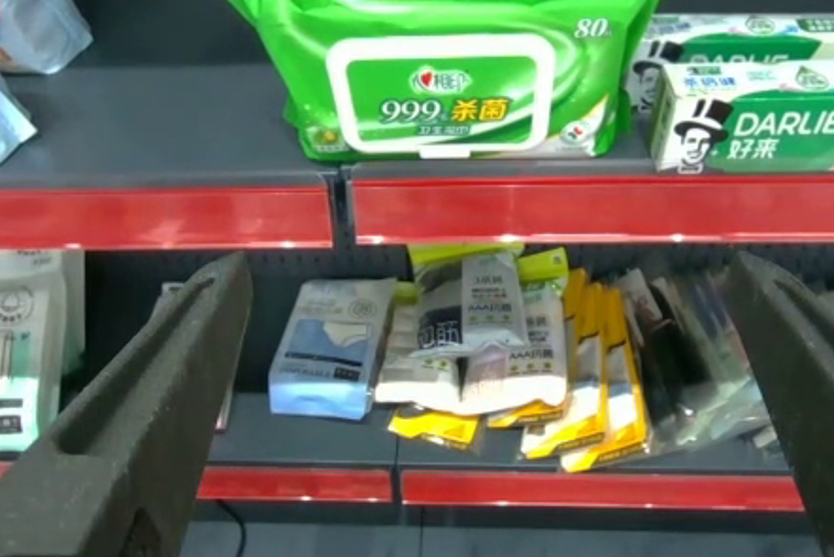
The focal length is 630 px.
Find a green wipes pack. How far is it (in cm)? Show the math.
Location: (450, 61)
Opposite edges: (272, 59), (623, 59)
Size in the image = 623 - 272 = 351 px
Actual size ≈ 18.2 cm
Depth = focal length * actual size / size in the image = 630 * 18.2 / 351 = 32.7 cm
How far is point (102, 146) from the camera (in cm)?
43.2
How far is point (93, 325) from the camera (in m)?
0.865
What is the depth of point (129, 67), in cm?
49.8
